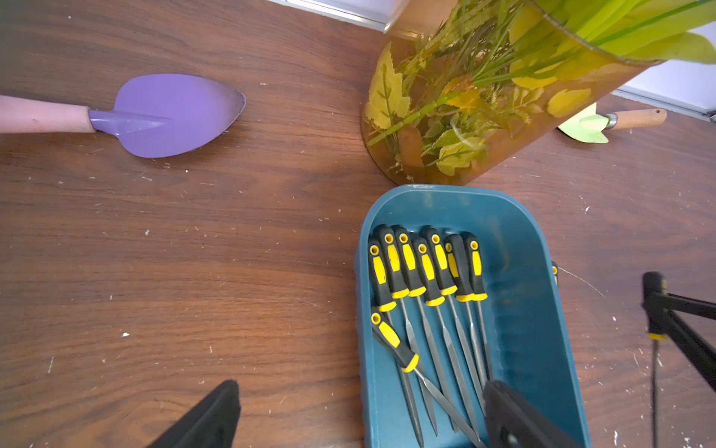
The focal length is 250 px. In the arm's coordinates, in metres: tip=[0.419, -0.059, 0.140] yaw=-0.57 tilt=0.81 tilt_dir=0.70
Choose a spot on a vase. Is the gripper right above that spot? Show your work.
Vase: at (481, 83)
Where the gripper would land: (315, 351)
Error right in the image ≈ 0.086 m
Error up in the image ≈ 0.162 m
Image right, in the arm's axes = (cos(yaw), sin(yaw)) = (cos(-0.57), sin(-0.57)) = (0.842, -0.540)
Image up, in the arm's axes = (-sin(yaw), cos(yaw)) = (0.540, 0.842)
Move = error right × image right + error up × image up = 0.086 × (0.842, -0.540) + 0.162 × (0.540, 0.842) = (0.160, 0.090) m
New position = tip + move = (0.419, -0.059) + (0.160, 0.090) = (0.579, 0.031) m
Distance to move = √(0.160² + 0.090²) = 0.184 m
Lined up (within 0.02 m)? 0.184 ≥ 0.02, so no
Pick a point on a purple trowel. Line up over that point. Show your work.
Purple trowel: at (172, 112)
Where the gripper would land: (315, 351)
Error right in the image ≈ -0.133 m
Error up in the image ≈ 0.185 m
Image right, in the arm's axes = (cos(yaw), sin(yaw)) = (cos(-0.57), sin(-0.57)) = (0.842, -0.540)
Image up, in the arm's axes = (-sin(yaw), cos(yaw)) = (0.540, 0.842)
Move = error right × image right + error up × image up = -0.133 × (0.842, -0.540) + 0.185 × (0.540, 0.842) = (-0.012, 0.228) m
New position = tip + move = (0.419, -0.059) + (-0.012, 0.228) = (0.407, 0.169) m
Distance to move = √((-0.012)² + 0.228²) = 0.228 m
Already lined up (within 0.02 m)? 0.228 ≥ 0.02, so no
